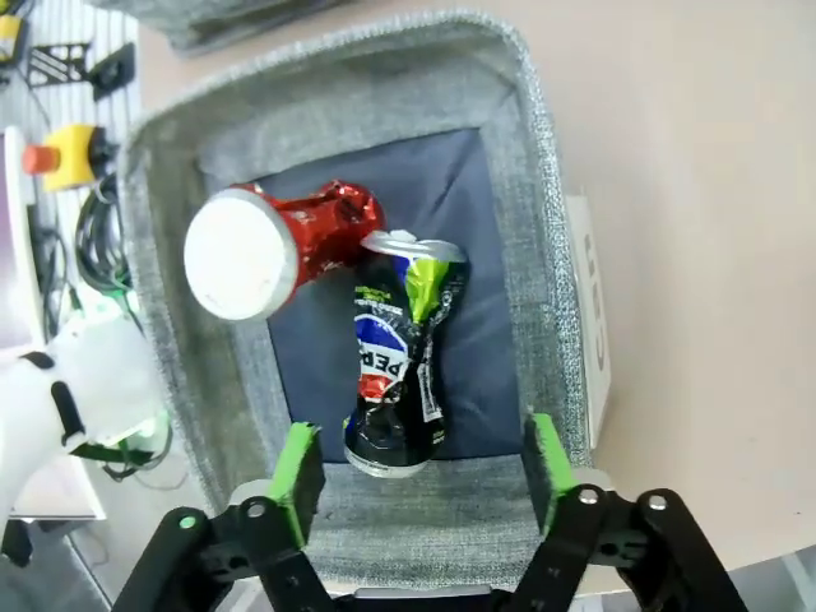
| width of the red can at pixel (274, 244) | 2 in |
| straight-line distance the red can at pixel (274, 244) to the dark can at pixel (398, 364) | 4 in |
